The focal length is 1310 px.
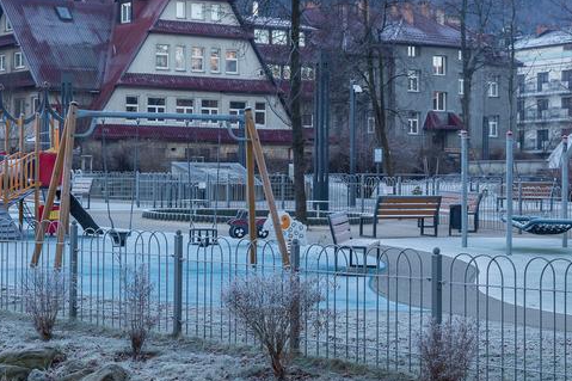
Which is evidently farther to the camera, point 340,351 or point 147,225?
point 147,225

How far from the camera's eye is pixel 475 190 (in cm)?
4258

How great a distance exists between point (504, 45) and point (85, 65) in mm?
23098

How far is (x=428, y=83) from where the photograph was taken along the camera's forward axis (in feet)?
262

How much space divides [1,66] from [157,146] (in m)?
12.2

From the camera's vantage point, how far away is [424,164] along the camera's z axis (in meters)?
65.0

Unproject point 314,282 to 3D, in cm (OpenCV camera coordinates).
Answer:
(24, 79, 1132)

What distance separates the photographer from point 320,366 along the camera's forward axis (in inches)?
433

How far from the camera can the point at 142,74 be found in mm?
61308

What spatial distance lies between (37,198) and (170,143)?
117ft

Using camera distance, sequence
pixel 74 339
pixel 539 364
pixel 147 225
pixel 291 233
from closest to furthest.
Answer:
pixel 539 364 → pixel 74 339 → pixel 291 233 → pixel 147 225

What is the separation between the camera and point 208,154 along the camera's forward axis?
61.7 meters

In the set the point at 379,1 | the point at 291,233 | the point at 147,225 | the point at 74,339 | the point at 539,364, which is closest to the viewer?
the point at 539,364

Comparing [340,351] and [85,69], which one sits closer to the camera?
[340,351]

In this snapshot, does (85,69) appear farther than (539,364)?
Yes

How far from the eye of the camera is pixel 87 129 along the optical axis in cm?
2077

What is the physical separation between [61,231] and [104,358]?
174 inches

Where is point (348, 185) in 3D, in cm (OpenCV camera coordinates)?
(189, -15, 4061)

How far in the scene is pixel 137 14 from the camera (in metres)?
64.5

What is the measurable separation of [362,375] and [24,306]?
4.64m

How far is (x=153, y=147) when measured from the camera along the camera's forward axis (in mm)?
56606

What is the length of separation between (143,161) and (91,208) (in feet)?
61.1

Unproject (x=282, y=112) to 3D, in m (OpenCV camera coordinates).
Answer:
(-0.19, -3.89, 65.79)
